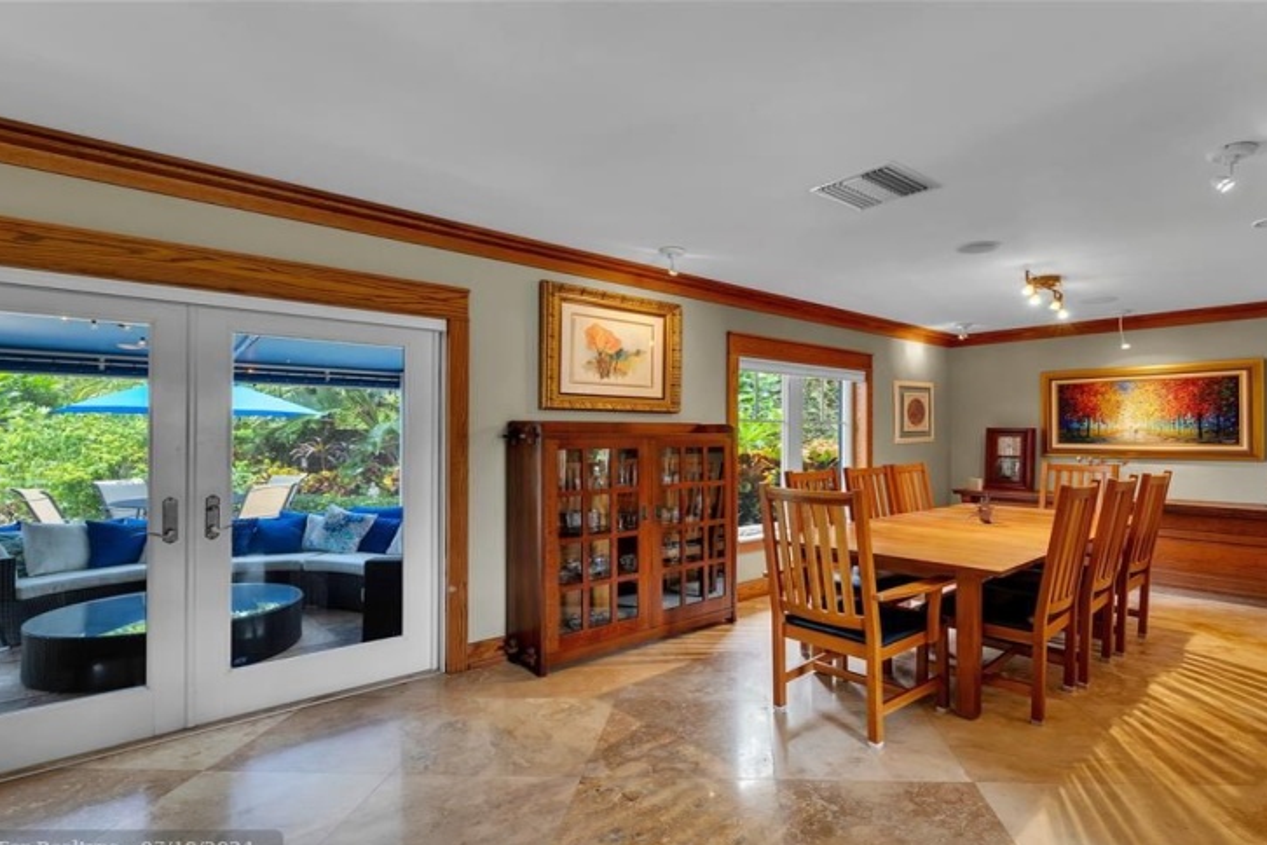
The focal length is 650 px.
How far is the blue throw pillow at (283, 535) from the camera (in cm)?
288.1
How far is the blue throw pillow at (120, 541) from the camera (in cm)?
248.0
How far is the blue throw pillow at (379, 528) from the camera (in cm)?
316.8
